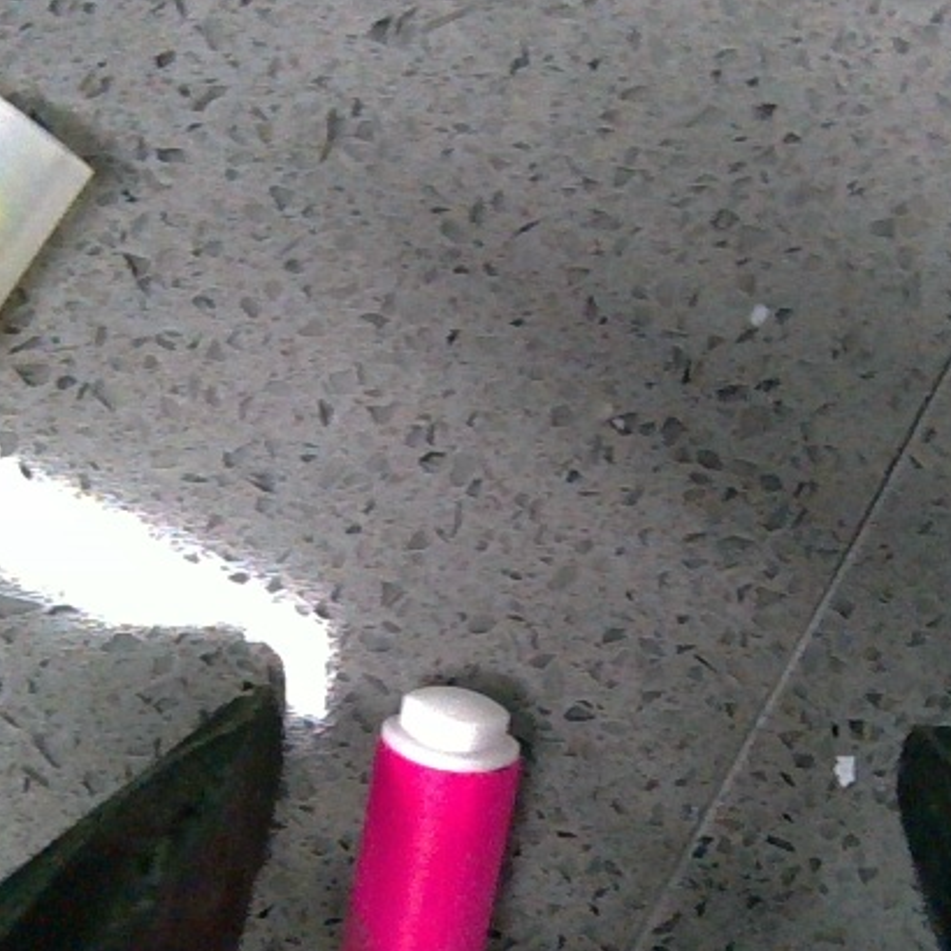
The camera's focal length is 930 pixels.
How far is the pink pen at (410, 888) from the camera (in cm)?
9.9
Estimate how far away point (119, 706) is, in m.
0.098
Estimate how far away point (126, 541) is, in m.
0.098
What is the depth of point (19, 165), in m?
0.089
